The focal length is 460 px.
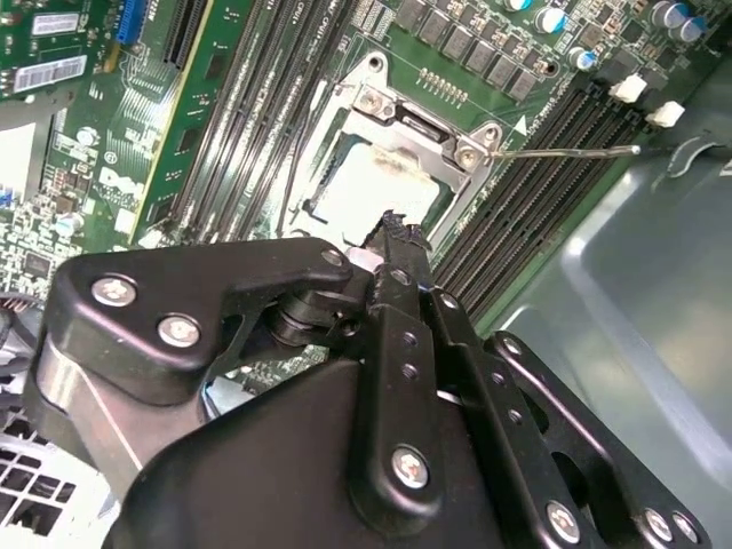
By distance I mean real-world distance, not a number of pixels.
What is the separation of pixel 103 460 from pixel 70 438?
1.5cm

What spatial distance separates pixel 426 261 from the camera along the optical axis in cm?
14.9

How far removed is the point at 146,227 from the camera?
0.602 ft

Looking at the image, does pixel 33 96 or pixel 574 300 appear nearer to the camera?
pixel 33 96

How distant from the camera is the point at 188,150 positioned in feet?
0.587

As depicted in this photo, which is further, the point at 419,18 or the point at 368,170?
the point at 368,170

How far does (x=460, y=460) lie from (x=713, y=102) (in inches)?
7.16

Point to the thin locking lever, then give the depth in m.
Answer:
(571,150), 0.189 m

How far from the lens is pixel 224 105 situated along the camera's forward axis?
18.0cm

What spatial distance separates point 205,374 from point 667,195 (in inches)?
7.45

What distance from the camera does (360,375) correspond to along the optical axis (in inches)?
3.31

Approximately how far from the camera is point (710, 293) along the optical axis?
0.485 feet

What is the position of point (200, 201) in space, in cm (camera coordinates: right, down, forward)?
(-7.3, -3.1, 20.2)

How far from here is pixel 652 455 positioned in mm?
140

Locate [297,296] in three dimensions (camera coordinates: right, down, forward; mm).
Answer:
(-15, 6, 105)

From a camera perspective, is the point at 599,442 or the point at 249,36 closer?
the point at 599,442

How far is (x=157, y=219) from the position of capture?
0.187 m

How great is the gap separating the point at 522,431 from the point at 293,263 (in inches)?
2.27
